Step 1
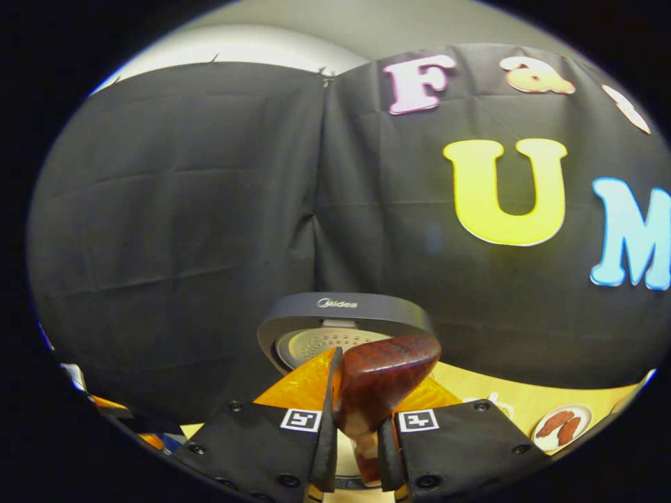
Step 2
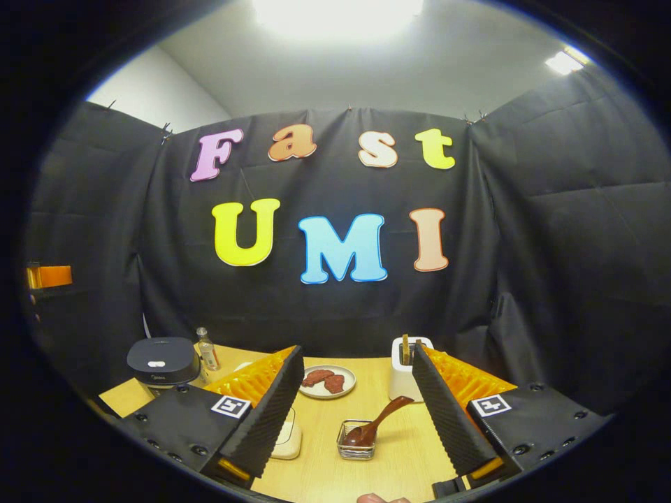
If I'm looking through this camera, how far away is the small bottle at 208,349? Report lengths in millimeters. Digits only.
653

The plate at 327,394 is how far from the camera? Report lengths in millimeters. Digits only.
557

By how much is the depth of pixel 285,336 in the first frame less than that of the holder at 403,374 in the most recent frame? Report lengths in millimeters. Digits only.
230

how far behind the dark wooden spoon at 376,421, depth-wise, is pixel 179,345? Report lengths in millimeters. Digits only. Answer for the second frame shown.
180

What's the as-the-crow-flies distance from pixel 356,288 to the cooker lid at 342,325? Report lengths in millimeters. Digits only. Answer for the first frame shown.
658

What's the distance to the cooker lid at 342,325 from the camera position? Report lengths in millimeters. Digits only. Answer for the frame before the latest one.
200

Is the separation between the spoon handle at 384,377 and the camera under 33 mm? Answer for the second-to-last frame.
no

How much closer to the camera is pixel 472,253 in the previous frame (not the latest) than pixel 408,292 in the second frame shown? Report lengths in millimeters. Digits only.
424

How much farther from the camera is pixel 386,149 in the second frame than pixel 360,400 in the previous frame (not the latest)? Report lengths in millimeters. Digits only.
944

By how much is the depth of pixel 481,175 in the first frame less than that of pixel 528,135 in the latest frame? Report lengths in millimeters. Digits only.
141

